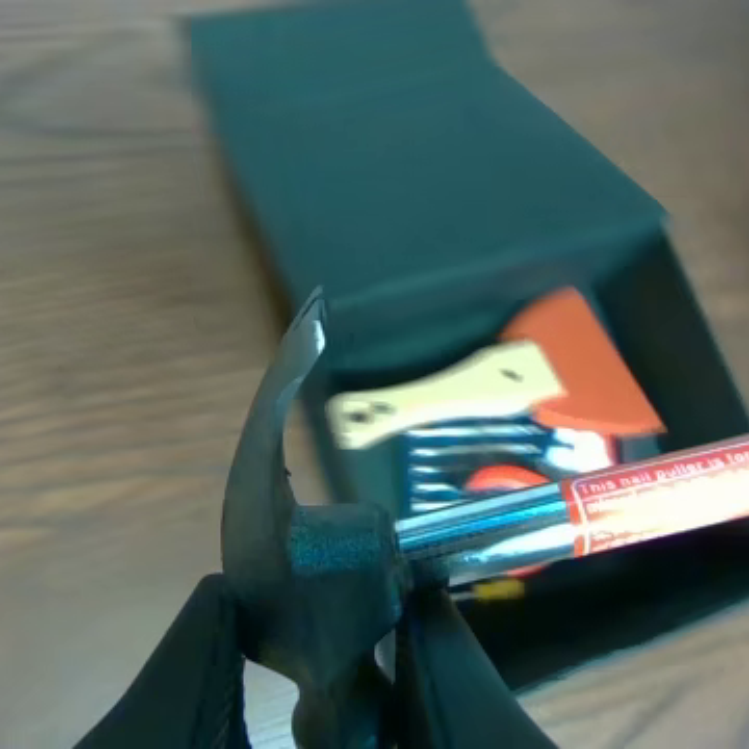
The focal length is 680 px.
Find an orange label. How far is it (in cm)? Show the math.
Position in the image: (687, 489)
Endpoints: (705, 448), (722, 521)
Span in pixels = sqrt((722 - 705)^2 + (521 - 448)^2) = 75 px
Physical span: about 1.0 cm
Distance = focal length * physical span / span in pixels = 680 * 1.0 / 75 = 9.1 cm
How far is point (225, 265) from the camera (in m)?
0.39
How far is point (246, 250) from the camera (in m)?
0.39
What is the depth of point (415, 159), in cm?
37.8
